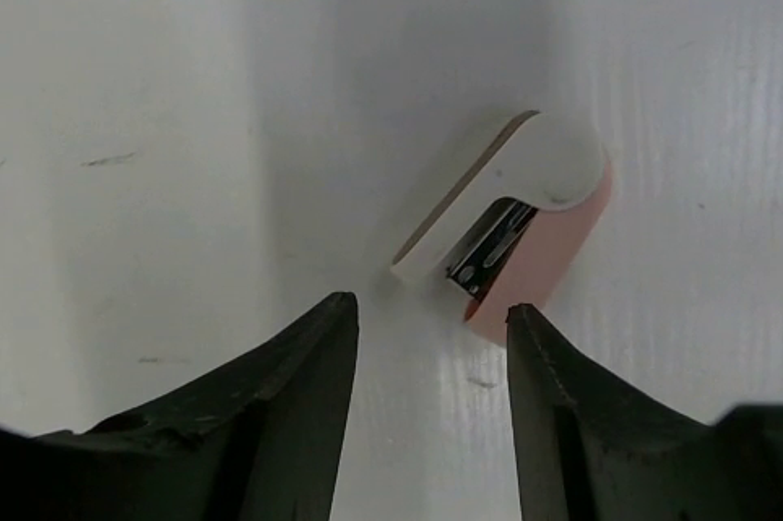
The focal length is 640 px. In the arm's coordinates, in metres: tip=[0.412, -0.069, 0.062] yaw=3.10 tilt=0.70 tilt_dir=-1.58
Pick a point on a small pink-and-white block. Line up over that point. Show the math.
Small pink-and-white block: at (506, 219)
Going straight down, the gripper lands at: (438, 276)
Offset right in the picture ≈ 0.019 m
Offset up in the picture ≈ 0.019 m
Picture right, in the arm's axes = (cos(yaw), sin(yaw)) = (cos(3.10), sin(3.10)) = (-0.999, 0.042)
Picture up, in the arm's axes = (-sin(yaw), cos(yaw)) = (-0.042, -0.999)
Move = offset right * picture right + offset up * picture up = 0.019 * (-0.999, 0.042) + 0.019 * (-0.042, -0.999) = (-0.020, -0.018) m
Target = tip + move = (0.412, -0.069) + (-0.020, -0.018) = (0.392, -0.087) m
Length of the move = sqrt((-0.020)^2 + (-0.018)^2) = 0.027 m
Lined up to begin with (within 0.02 m)? 0.027 >= 0.02, so no
